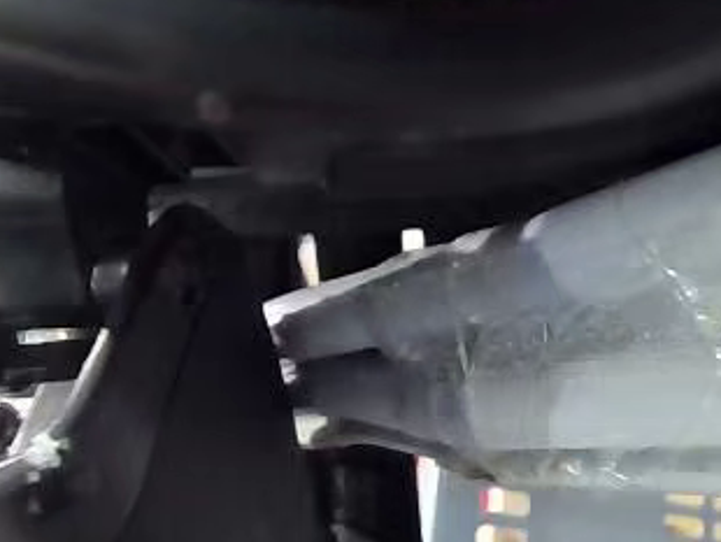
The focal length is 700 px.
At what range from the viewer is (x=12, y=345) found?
6.2cm

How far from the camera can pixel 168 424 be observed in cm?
5.9

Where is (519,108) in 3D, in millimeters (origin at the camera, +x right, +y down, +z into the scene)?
(12, -12, 54)

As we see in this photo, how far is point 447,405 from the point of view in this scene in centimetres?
7.4

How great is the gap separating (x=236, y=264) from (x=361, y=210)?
14mm

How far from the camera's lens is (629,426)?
62mm

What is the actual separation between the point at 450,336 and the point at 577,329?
0.043ft

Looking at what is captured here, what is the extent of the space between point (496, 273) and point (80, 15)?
41mm

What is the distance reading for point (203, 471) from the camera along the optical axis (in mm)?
63

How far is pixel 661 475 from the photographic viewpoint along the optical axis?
0.206ft

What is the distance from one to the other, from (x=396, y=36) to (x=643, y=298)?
30 mm

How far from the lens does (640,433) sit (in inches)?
2.43

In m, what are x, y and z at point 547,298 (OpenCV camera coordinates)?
(0.017, 0.003, 0.065)

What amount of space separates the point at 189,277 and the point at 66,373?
0.044 ft

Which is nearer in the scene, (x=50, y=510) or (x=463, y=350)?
(x=50, y=510)

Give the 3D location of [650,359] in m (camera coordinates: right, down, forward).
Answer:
(0.025, 0.008, 0.061)

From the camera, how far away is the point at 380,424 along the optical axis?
0.267 ft

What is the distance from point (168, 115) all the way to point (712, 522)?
0.277 metres

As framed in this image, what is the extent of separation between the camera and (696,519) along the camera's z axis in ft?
0.859
